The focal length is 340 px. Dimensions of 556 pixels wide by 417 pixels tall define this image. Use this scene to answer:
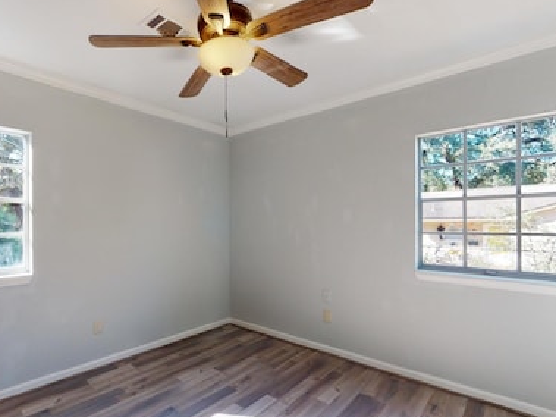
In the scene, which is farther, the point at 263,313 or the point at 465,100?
the point at 263,313

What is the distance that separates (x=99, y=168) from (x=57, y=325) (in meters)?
1.36

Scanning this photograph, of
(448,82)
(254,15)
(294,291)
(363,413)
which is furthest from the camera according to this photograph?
(294,291)

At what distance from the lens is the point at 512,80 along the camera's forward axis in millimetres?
2667

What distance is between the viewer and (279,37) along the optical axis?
2.18 metres

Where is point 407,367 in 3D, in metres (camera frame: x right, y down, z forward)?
(1.00, 1.31, 3.02)

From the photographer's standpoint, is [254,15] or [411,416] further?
[411,416]

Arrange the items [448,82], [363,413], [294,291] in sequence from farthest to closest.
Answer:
[294,291]
[448,82]
[363,413]

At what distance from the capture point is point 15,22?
173cm

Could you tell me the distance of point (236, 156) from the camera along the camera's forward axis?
4092mm

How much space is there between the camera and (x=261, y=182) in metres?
3.88

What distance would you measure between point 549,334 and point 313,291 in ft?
5.51

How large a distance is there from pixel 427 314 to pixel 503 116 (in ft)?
5.07

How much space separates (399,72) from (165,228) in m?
2.50

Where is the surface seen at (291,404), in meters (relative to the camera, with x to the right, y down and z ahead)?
(0.06, 1.40, 2.46)

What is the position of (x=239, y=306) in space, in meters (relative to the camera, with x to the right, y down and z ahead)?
(-0.51, 1.18, 4.05)

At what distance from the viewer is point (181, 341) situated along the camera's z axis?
11.2 feet

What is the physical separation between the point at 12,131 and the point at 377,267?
318 centimetres

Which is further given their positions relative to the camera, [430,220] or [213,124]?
[213,124]

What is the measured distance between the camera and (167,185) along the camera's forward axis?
11.1 ft

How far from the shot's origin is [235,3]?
1.70m

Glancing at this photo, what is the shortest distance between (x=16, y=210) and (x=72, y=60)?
122 centimetres

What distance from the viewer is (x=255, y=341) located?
357cm
